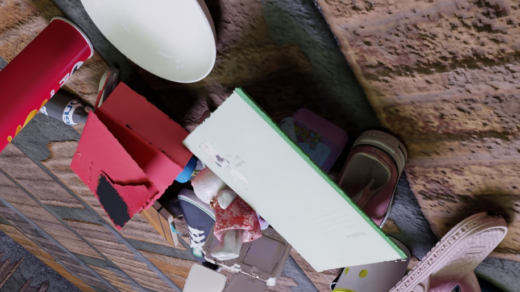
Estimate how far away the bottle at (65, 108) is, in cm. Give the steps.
Edges: (46, 102), (86, 119)
True size ≈ 7.5 cm
Apparent size = √((86 − 46)² + (119 − 102)²) = 43 px
Focal length ≈ 520 px
Depth = focal length × true size ÷ apparent size = 520 × 7.5 ÷ 43 = 90.7 cm
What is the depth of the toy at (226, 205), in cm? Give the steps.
Edges: (207, 166), (233, 259)
True size ≈ 13.5 cm
Apparent size = √((233 − 207)² + (259 − 166)²) = 97 px
Depth = focal length × true size ÷ apparent size = 520 × 13.5 ÷ 97 = 72.4 cm
